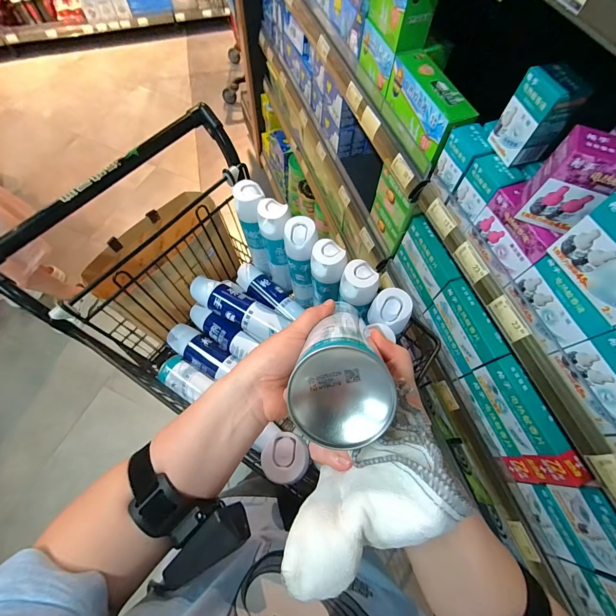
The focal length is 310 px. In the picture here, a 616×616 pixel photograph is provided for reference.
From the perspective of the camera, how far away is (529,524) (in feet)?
1.983

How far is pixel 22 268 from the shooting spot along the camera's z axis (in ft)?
4.115

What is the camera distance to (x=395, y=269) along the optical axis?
31.98 inches

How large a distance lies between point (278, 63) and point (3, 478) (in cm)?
205.6

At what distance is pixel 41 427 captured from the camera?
1384 mm

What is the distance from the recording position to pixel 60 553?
0.229 m

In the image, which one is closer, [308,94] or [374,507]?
[374,507]

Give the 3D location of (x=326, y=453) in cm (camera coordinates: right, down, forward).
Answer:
(1.4, 10.8, 23.0)

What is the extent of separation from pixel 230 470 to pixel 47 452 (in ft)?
5.203

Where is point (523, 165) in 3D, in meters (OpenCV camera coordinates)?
(0.317, -0.210, 0.455)

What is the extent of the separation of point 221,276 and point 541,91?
0.668 m

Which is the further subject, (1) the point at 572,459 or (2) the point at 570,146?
(1) the point at 572,459

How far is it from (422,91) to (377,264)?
1.391 ft

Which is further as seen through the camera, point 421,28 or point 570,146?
point 421,28

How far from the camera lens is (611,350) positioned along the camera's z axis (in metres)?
0.359

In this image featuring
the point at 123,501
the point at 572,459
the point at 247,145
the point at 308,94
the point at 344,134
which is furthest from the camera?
the point at 247,145

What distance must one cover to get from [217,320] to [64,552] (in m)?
0.481

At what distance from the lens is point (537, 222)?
401mm

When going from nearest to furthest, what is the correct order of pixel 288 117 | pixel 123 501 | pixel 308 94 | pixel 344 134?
1. pixel 123 501
2. pixel 344 134
3. pixel 308 94
4. pixel 288 117

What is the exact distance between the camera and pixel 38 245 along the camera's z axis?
4.256 feet

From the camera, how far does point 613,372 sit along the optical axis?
0.365m

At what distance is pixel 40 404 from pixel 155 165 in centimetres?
157.7

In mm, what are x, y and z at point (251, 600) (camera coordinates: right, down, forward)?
(-48, 247, 261)
